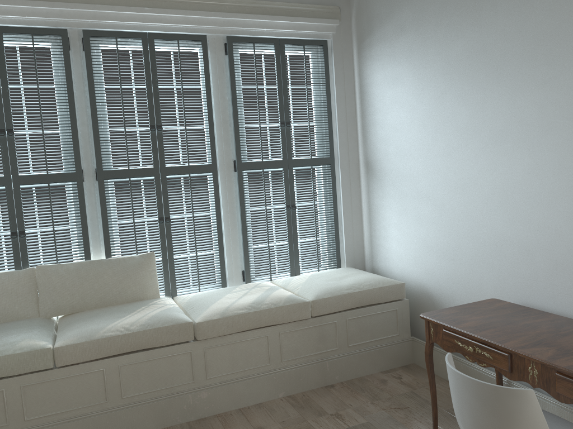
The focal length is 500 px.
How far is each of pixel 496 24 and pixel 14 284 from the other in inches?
131

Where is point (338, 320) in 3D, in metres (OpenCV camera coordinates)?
(0.36, 0.73, 3.42)

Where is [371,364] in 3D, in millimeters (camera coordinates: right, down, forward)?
(604, 1071, 3536)

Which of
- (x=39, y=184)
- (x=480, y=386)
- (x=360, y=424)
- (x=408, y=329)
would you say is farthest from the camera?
(x=408, y=329)

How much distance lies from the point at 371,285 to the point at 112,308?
5.90 ft

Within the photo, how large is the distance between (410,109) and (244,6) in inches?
59.1

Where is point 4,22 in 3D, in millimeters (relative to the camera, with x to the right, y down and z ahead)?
(-1831, -1253, 3225)

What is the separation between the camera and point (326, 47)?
410cm

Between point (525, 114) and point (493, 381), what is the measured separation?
1.57 m

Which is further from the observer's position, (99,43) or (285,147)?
(285,147)

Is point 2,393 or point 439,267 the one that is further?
point 439,267

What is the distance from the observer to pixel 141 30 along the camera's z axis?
11.7ft

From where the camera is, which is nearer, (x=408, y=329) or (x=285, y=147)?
(x=408, y=329)

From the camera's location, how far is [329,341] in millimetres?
3402

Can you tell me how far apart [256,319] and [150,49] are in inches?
80.6

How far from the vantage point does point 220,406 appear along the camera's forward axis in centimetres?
311

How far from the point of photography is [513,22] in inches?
106

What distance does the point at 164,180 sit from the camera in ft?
11.9

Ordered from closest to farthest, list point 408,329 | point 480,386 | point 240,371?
1. point 480,386
2. point 240,371
3. point 408,329

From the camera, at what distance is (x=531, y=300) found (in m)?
2.77

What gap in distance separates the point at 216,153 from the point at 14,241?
1.52 m

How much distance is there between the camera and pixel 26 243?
10.9 feet

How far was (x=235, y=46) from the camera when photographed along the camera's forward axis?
387 cm
